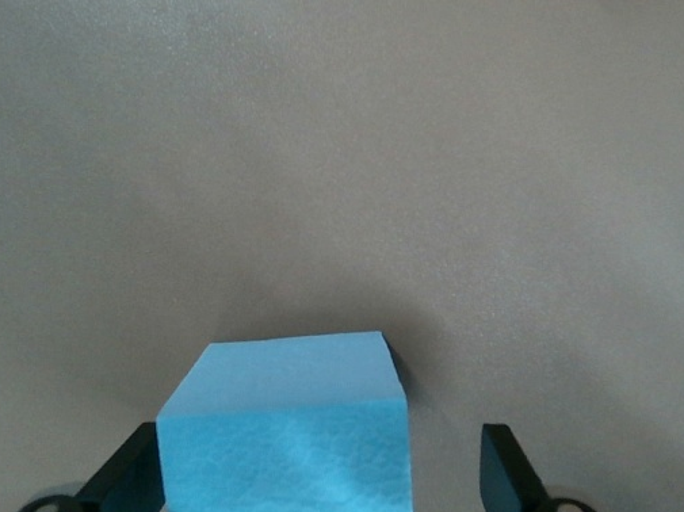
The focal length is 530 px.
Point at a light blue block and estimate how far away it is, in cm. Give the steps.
Pixel: (282, 432)
Edges: (163, 465), (408, 452)
Size in the image = sqrt((408 - 163)^2 + (465 - 452)^2) = 245 px
True size ≈ 5.5 cm
Depth = focal length * true size / size in the image = 530 * 5.5 / 245 = 11.9 cm
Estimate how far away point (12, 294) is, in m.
0.172
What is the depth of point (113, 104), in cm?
16.7
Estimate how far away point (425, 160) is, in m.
0.175
